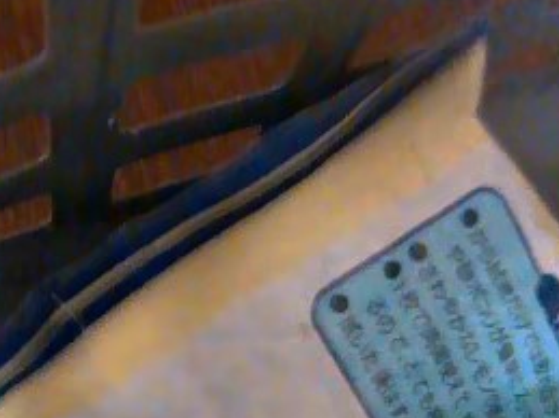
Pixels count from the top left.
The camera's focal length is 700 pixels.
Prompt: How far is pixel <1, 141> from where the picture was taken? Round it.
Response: Estimated at 0.09 meters.

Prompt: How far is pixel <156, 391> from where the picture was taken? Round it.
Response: Estimated at 0.09 meters.

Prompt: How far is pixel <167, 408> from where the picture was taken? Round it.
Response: Estimated at 0.09 meters.

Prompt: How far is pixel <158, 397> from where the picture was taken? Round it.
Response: Estimated at 0.09 meters.

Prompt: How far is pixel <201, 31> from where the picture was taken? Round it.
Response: Estimated at 0.09 meters.

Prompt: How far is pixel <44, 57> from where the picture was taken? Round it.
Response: Estimated at 0.08 meters.

